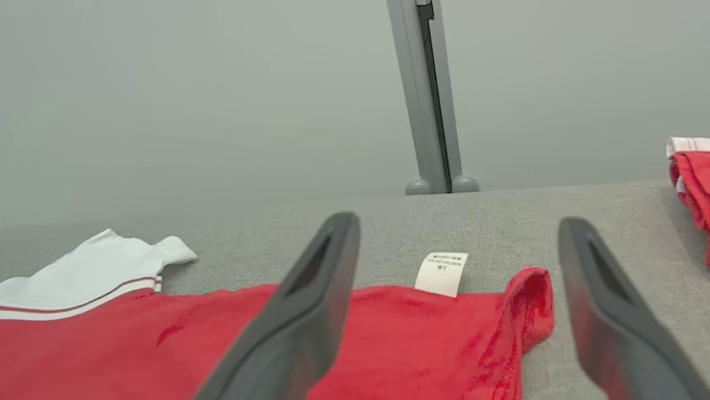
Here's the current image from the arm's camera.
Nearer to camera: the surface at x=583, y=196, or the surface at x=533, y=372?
the surface at x=533, y=372
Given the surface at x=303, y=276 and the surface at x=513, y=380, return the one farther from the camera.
the surface at x=513, y=380
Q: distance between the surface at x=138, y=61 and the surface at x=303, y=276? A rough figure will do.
32 in
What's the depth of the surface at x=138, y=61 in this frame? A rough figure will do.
32 in
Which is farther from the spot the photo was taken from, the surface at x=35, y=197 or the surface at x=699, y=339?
the surface at x=35, y=197
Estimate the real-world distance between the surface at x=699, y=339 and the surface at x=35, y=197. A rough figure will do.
43 in
